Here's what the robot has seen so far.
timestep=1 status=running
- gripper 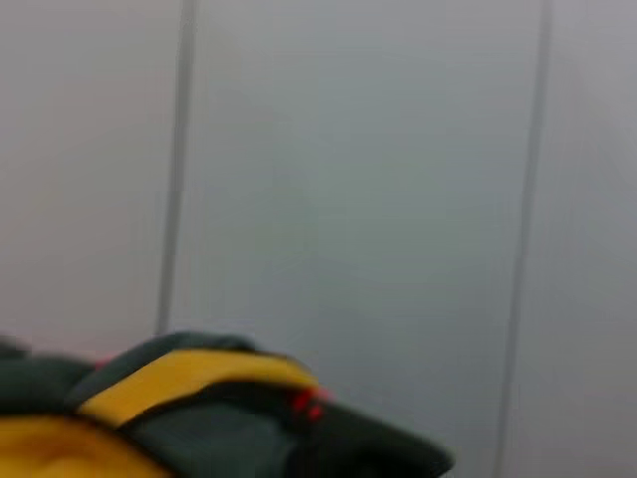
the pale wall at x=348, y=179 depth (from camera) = 50.7 cm.
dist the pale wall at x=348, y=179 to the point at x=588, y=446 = 44.6 cm.
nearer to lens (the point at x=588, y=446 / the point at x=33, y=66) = The point at x=33, y=66.
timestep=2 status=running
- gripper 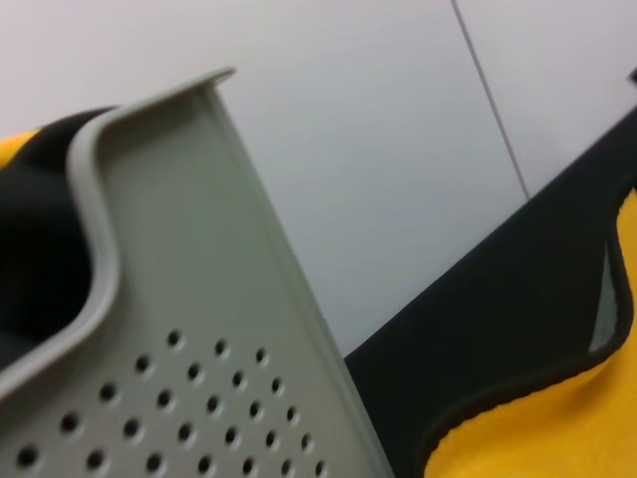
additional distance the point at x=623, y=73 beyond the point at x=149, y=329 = 38.4 cm.
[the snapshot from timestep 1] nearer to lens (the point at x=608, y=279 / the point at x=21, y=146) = The point at x=21, y=146.
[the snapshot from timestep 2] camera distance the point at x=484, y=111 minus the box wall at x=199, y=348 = 31.8 cm.
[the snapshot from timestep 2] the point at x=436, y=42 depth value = 44.1 cm.
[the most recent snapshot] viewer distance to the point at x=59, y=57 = 33.3 cm.
